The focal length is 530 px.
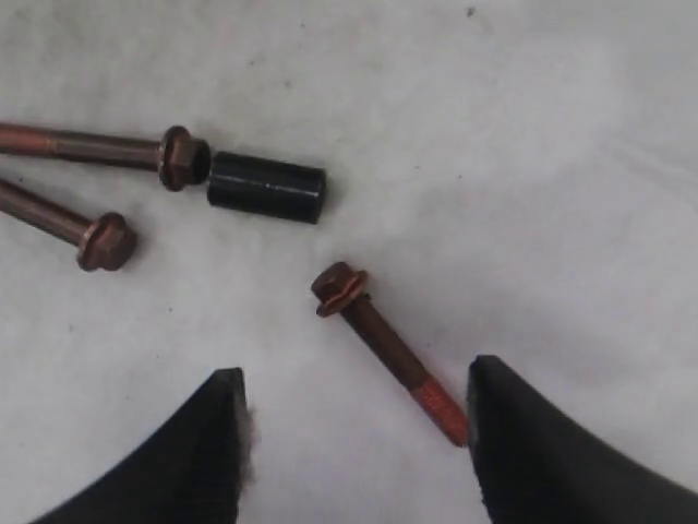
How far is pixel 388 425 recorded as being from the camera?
180mm

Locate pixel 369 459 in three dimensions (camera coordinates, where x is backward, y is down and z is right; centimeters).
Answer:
(-18.3, 7.4, 0.6)

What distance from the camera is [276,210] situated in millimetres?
154

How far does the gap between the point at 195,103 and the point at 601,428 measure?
0.165m

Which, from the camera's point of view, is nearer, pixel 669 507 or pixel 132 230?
pixel 669 507

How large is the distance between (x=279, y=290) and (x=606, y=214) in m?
0.103

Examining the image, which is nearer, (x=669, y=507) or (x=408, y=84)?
(x=669, y=507)

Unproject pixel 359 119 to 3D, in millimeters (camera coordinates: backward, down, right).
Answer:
(-161, -36, 2)

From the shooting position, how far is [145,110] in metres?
0.163

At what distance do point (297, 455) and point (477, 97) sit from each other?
13.0cm

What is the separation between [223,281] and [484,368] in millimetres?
94

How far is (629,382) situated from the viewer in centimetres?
17.4

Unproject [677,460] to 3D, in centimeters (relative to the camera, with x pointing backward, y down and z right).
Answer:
(-17.9, 7.3, 10.8)

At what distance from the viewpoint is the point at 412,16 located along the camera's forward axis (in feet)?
0.513

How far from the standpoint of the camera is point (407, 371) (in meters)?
0.165

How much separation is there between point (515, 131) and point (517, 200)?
21 mm

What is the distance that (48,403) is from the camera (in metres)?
0.182

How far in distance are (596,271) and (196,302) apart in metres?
0.126

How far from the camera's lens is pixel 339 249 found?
0.168 metres

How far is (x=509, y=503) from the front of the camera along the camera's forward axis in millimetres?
97
